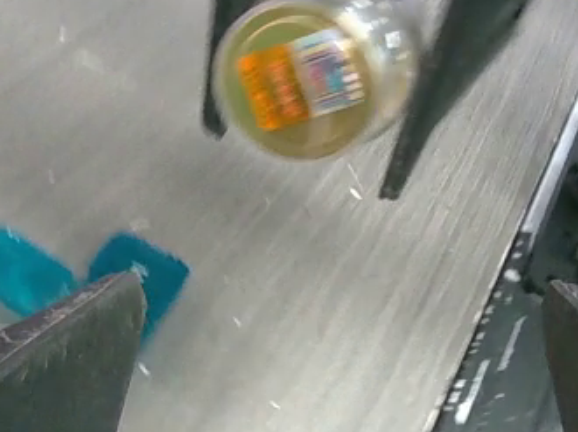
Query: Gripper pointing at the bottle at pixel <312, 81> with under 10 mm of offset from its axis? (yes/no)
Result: no
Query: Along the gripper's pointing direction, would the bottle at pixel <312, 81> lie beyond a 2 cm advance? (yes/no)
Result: yes
